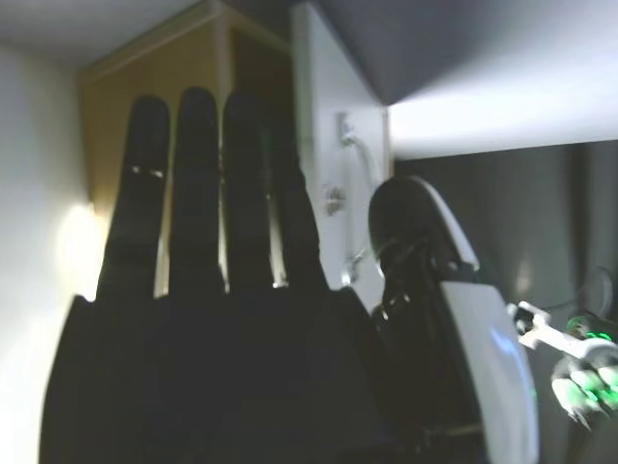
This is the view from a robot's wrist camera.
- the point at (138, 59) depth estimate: 265 mm
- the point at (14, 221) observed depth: 264 mm
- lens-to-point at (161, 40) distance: 246 mm
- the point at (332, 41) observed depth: 244 mm
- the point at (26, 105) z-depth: 282 mm
